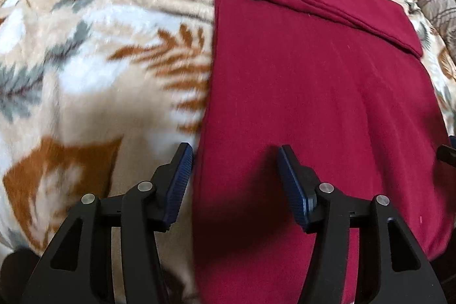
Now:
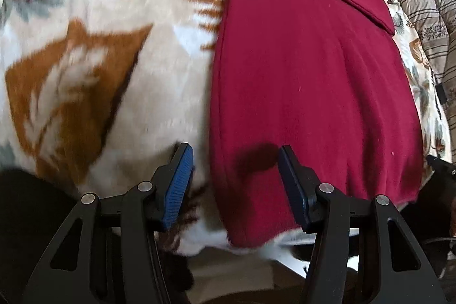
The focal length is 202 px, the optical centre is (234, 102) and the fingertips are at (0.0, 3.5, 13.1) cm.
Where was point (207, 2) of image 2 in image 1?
[187, 89]
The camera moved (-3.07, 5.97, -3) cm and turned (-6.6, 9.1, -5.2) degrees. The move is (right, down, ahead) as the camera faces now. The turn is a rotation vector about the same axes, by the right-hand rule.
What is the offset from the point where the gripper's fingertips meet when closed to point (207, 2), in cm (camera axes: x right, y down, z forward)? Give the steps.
Match in image 1: (187, 89)
Lens distortion: too large to triangulate
Depth by eye ≈ 16.9 cm
Right of the camera ≈ -2.5 cm
Down from the camera ≈ -9.2 cm
From the fingertips = (right, down, depth) - fingertips = (-2.5, -9.2, 16.9) - (0.0, 3.5, 13.1) = (-2.5, -12.7, 3.8) cm
Would the fingertips close on that exact spot? no
